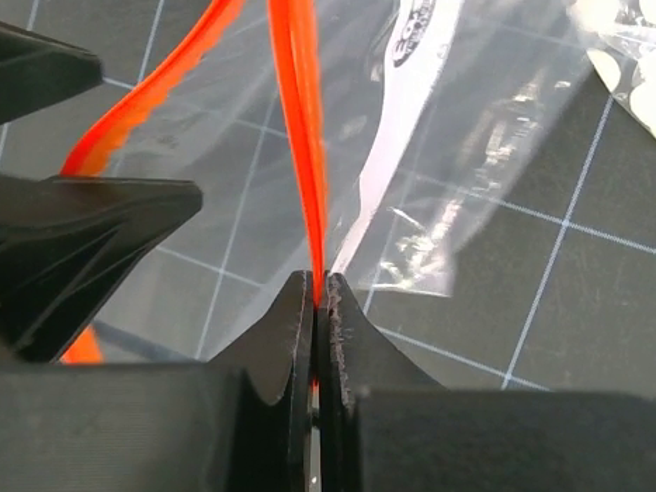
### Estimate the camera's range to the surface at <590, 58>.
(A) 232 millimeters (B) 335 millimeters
(B) 335 millimeters

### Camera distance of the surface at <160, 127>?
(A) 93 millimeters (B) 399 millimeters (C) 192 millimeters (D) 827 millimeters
(B) 399 millimeters

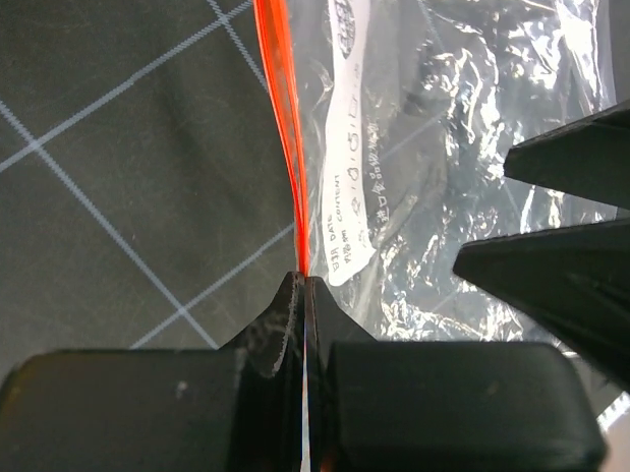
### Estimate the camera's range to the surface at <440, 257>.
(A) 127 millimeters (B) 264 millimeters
(B) 264 millimeters

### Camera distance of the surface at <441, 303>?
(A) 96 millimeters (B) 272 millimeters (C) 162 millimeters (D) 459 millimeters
(B) 272 millimeters

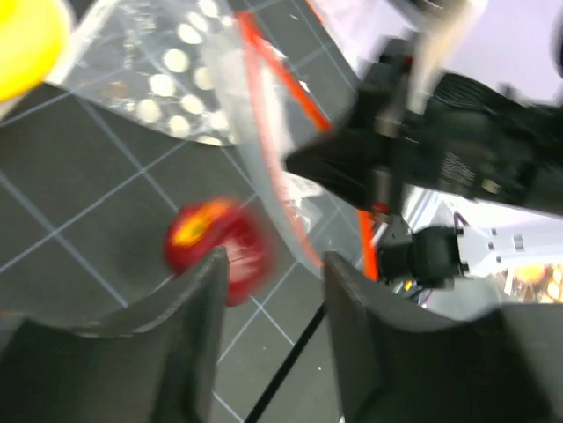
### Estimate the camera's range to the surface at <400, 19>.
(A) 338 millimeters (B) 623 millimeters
(B) 623 millimeters

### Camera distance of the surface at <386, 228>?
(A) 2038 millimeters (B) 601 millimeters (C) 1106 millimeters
(B) 601 millimeters

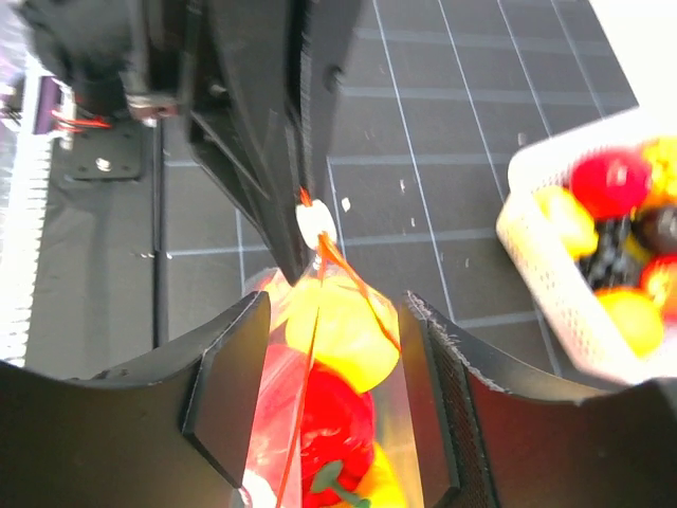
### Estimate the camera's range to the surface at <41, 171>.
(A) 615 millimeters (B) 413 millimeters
(B) 413 millimeters

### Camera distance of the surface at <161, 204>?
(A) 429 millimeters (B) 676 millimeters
(A) 429 millimeters

